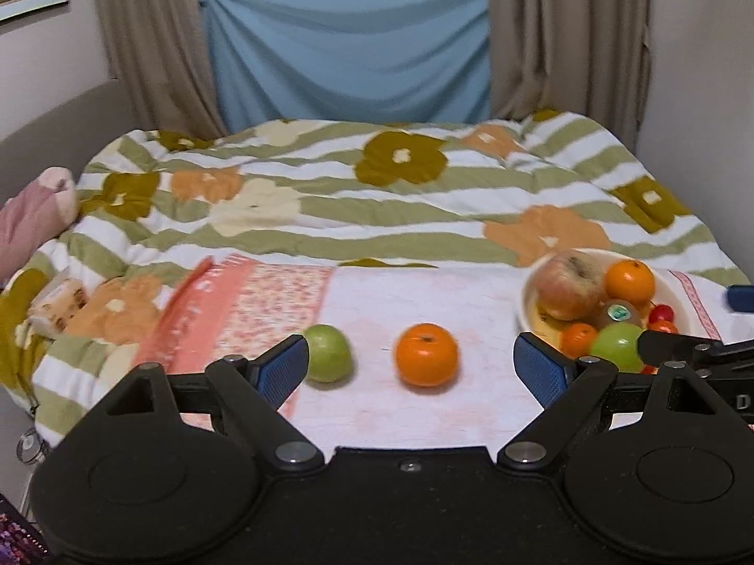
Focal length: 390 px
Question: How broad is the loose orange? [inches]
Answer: 2.3

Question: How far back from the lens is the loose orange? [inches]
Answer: 12.5

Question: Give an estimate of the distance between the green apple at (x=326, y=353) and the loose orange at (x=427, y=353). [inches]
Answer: 3.4

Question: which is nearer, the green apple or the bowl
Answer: green apple

